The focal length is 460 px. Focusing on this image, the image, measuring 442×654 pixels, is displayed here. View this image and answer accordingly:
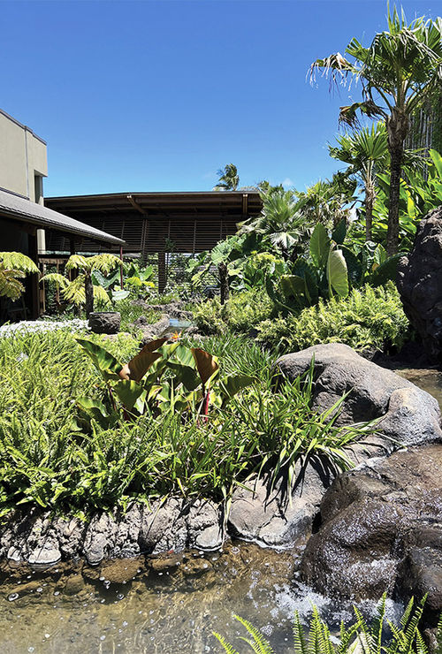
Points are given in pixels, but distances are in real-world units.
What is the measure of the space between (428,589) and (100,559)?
6.57 feet

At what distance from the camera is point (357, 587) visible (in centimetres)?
272

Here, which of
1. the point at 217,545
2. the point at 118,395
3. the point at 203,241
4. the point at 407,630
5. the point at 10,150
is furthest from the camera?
the point at 203,241

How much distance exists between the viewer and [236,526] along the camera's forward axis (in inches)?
132

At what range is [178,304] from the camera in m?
16.2

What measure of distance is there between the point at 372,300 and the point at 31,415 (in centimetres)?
651

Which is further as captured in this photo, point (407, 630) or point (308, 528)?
point (308, 528)

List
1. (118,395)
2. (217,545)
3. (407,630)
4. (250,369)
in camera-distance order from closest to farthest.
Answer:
1. (407,630)
2. (217,545)
3. (118,395)
4. (250,369)

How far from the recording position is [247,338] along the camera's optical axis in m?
8.10

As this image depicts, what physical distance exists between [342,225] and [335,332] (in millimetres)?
3356

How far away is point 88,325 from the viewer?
9352 mm

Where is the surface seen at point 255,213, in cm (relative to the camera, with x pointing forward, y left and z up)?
(2005, -152, 493)

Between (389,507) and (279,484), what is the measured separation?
2.77 feet

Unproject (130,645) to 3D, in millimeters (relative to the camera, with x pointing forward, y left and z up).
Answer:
(2389, 469, -1649)

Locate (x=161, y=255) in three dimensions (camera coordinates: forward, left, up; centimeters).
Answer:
(2016, 260, 311)

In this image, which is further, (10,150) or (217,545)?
(10,150)

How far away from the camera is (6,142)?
1661 cm

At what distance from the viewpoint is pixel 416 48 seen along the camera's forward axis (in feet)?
30.0

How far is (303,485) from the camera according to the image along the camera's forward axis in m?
3.61

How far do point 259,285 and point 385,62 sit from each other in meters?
6.97

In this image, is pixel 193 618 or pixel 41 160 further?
pixel 41 160

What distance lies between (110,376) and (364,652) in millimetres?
2925

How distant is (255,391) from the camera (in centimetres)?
425
